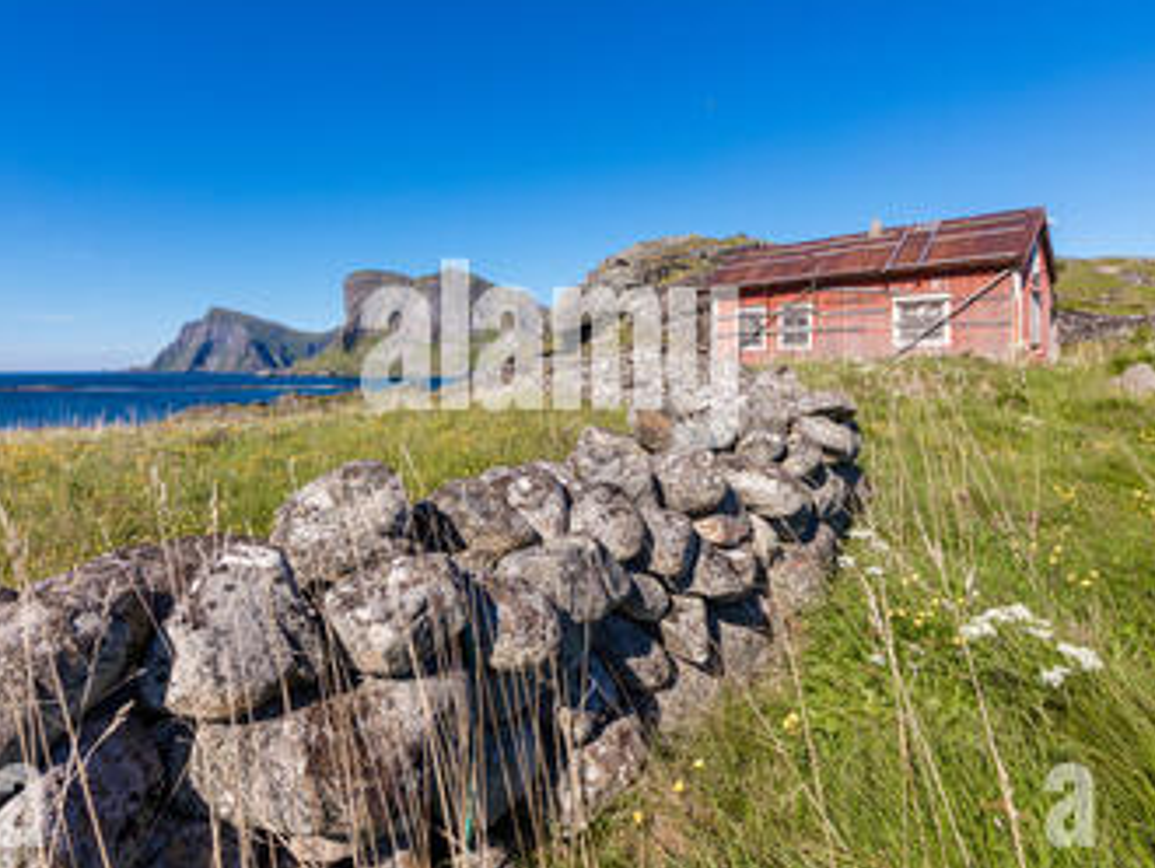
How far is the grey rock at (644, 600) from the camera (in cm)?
288.5
